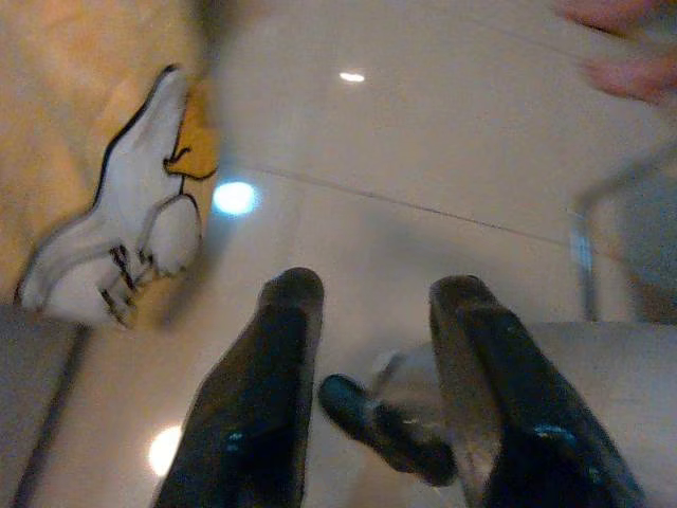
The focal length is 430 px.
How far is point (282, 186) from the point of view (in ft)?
2.49

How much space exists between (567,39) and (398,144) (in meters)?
0.60

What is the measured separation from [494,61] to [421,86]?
20.8 cm

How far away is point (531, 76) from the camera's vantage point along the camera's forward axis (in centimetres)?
97.6

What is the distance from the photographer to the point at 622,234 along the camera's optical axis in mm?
883

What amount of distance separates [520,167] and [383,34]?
1.335 ft

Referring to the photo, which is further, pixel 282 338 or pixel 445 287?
pixel 445 287

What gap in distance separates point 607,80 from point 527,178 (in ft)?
1.38

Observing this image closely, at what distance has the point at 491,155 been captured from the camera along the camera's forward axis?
87.4cm

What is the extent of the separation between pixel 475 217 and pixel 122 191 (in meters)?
0.63

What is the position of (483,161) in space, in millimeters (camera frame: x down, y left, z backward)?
(-188, -288, -866)

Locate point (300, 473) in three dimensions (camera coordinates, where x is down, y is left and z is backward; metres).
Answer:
(0.035, 0.006, -0.070)

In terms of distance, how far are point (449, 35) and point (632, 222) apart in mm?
567

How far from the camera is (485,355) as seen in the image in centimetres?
7.0

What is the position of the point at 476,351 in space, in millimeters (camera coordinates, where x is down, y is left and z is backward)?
(16, -23, -72)

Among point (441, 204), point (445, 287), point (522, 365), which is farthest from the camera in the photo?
point (441, 204)

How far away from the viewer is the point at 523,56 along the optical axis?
99.3 centimetres

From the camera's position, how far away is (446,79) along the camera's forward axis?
0.91 m

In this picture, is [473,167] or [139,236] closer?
[139,236]

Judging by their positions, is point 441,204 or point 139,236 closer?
point 139,236

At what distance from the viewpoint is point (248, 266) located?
0.69m

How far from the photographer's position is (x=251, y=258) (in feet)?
2.29

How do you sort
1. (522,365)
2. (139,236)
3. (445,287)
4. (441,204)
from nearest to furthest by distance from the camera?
(522,365) < (445,287) < (139,236) < (441,204)
